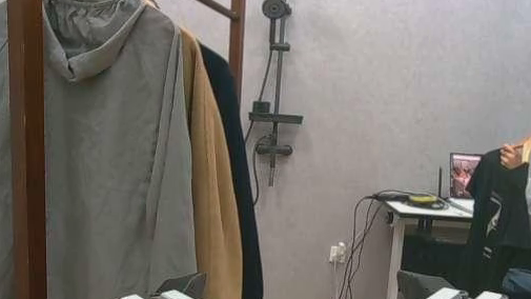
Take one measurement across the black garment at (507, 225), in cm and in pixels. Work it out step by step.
Real span ≈ 19.0 cm
Edge pixels: (472, 221), (529, 228)
Span in the image = √((529 − 472)² + (228 − 221)²) = 57 px
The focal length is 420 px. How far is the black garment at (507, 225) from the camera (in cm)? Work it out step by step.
Depth = focal length × real span ÷ span in the image = 420 × 19.0 ÷ 57 = 140.0 cm
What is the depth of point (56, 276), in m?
0.78
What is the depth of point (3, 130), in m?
0.74
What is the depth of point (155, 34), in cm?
70.9
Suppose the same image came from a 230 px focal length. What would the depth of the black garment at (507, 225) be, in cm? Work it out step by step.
Depth = focal length × real span ÷ span in the image = 230 × 19.0 ÷ 57 = 76.7 cm
